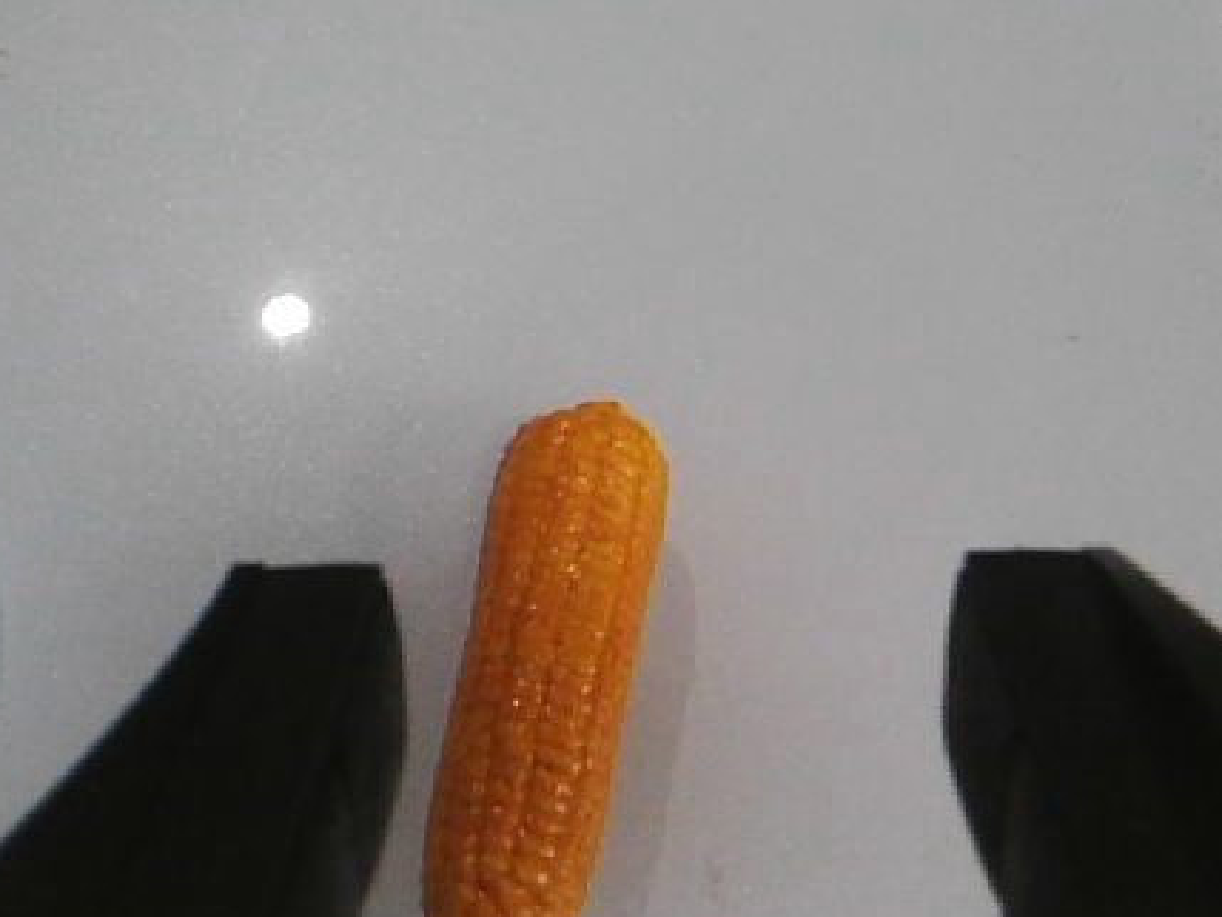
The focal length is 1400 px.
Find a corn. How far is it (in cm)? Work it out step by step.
Pixel: (582, 482)
Endpoints: (459, 684), (621, 716)
Apparent span = sqrt((621 - 459)**2 + (716 - 684)**2) = 165 px
Actual span ~ 3.8 cm
Depth = focal length * actual span / apparent span = 1400 * 3.8 / 165 = 32.2 cm
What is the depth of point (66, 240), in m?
0.412
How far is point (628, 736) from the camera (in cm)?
35.0
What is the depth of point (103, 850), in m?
0.078
